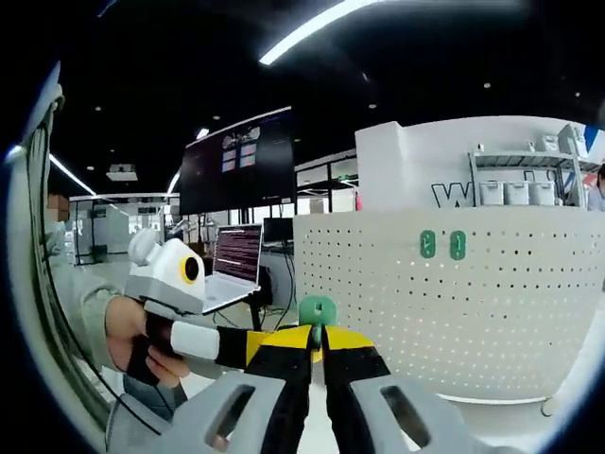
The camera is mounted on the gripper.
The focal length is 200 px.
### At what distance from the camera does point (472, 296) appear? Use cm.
22.7 cm

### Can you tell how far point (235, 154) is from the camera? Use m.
0.672 m

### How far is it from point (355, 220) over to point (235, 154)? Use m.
0.548 m

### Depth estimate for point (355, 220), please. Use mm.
374 mm

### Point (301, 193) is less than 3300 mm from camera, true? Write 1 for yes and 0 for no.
0

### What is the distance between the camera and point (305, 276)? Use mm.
480 mm

